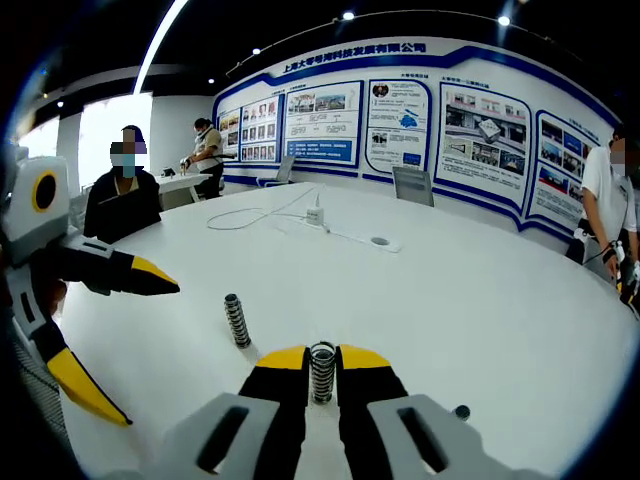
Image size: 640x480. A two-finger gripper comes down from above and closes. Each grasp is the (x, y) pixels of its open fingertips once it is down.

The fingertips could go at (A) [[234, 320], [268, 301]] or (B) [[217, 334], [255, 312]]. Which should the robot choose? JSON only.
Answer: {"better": "B", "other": "finger_hits_object"}

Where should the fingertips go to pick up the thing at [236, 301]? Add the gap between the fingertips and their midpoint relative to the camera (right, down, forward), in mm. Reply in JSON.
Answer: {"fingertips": [[227, 344], [246, 304]], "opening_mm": 54, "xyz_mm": [-78, 68, 169]}

